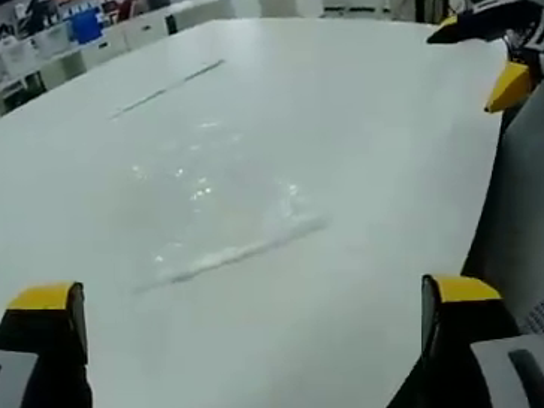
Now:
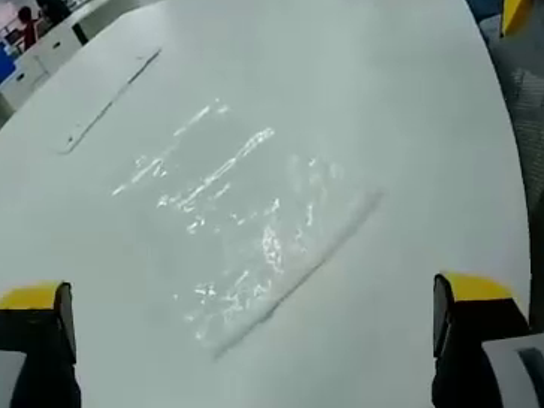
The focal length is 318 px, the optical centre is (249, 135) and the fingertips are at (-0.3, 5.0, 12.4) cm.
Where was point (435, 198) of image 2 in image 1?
[371, 238]
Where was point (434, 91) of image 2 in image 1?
[422, 154]
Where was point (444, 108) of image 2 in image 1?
[423, 169]
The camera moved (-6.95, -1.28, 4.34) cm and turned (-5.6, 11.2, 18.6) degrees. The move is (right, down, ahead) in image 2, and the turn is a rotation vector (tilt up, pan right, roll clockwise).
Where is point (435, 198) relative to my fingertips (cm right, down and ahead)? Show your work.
Same point in image 1: (371, 238)
Lens distortion: too large to triangulate
Estimated depth ~ 20.2 cm
Right of the camera ~ 13.7 cm
Down from the camera ~ 4.6 cm
Offset = (right, down, depth) - fingertips = (13.7, 4.6, 20.2) - (-0.3, 5.0, 12.4) = (14.0, -0.4, 7.8) cm
Is that point where the fingertips would close? no
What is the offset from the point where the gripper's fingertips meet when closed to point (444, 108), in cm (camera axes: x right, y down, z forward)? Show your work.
Same point in image 1: (423, 169)
Lens distortion: too large to triangulate
Estimated depth ~ 25.8 cm
Right of the camera ~ 18.4 cm
Down from the camera ~ -2.6 cm
Offset = (right, down, depth) - fingertips = (18.4, -2.6, 25.8) - (-0.3, 5.0, 12.4) = (18.7, -7.6, 13.4) cm
Is that point where the fingertips would close? no
